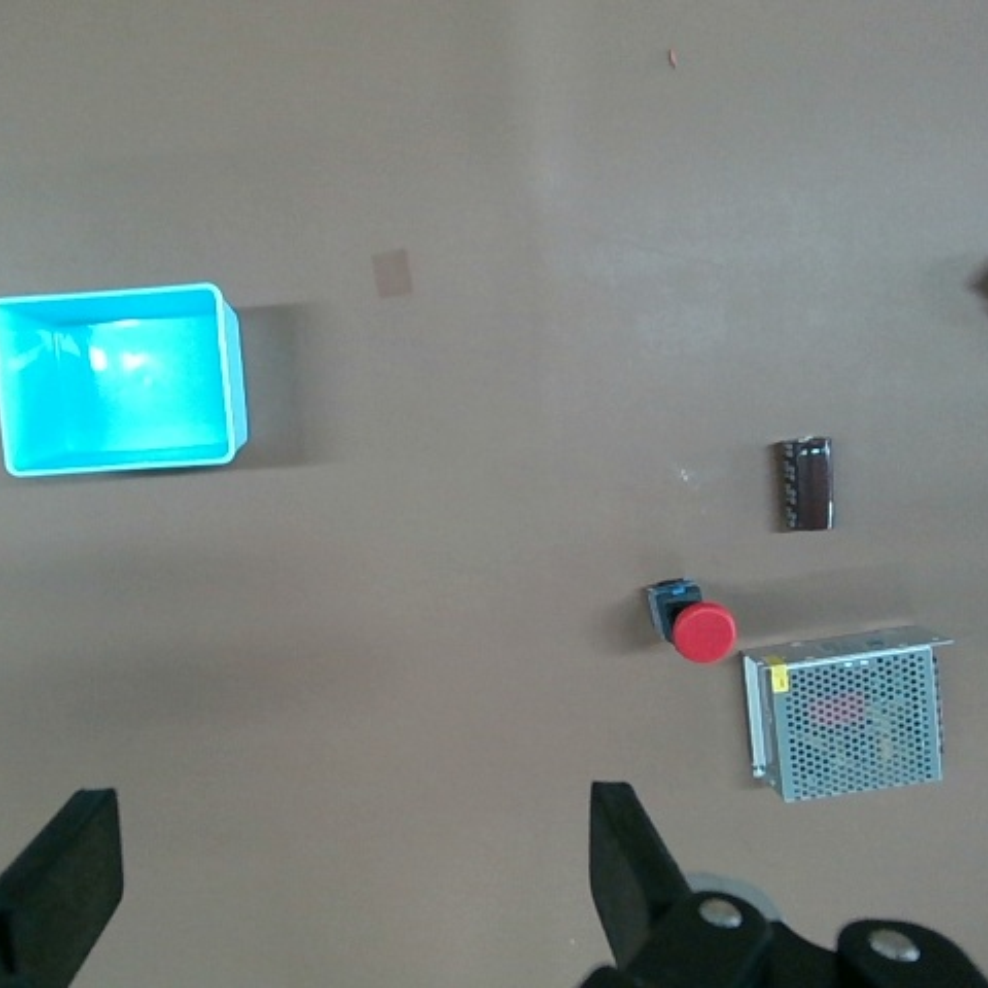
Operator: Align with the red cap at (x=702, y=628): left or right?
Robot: I'm going with right.
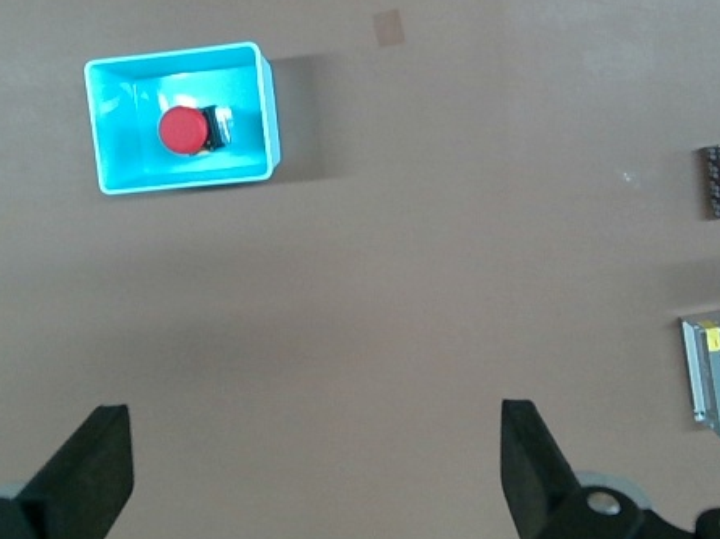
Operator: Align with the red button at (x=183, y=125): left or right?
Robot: I'm going with left.
